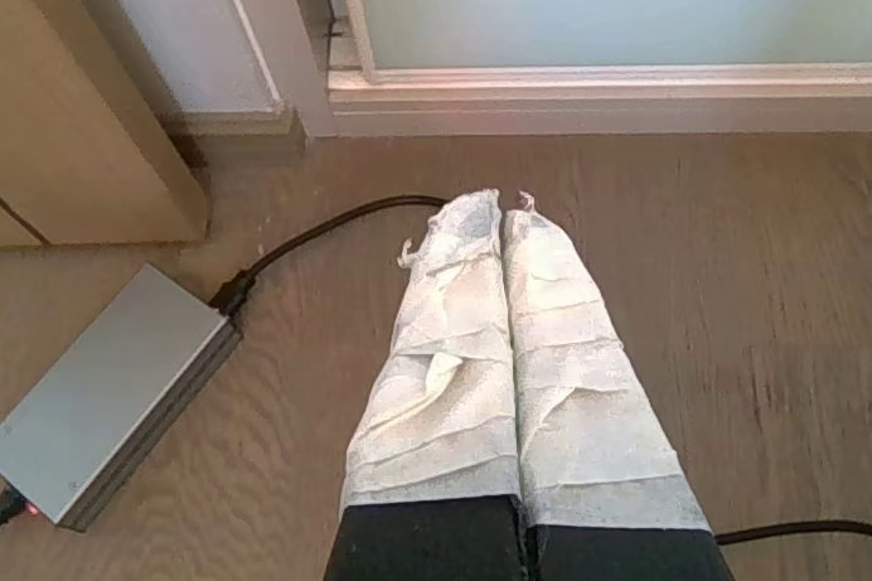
The real-world width of the grey power brick is close to 11.6 cm.
The depth at the grey power brick is 71.5 cm.
The estimated length of the grey power brick is 22.0 cm.
